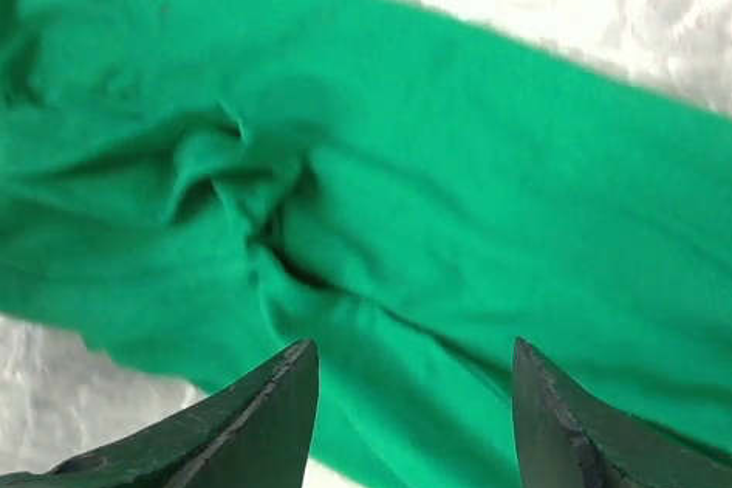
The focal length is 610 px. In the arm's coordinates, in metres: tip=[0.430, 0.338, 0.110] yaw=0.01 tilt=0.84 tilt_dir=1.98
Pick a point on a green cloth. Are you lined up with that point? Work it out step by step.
Green cloth: pixel (232, 157)
Where the gripper would land if lowered straight down: (515, 306)
Offset right in the image ~ -0.104 m
Offset up in the image ~ 0.057 m
Image right, in the arm's axes = (cos(yaw), sin(yaw)) = (cos(0.01), sin(0.01)) = (1.000, 0.010)
Image up, in the arm's axes = (-sin(yaw), cos(yaw)) = (-0.010, 1.000)
Move = offset right * image right + offset up * image up = -0.104 * (1.000, 0.010) + 0.057 * (-0.010, 1.000) = (-0.105, 0.056) m
New position = tip + move = (0.430, 0.338) + (-0.105, 0.056) = (0.325, 0.394) m
Length of the move = sqrt((-0.105)**2 + 0.056**2) = 0.119 m
Lined up (within 0.02 m)? 0.119 >= 0.02, so no
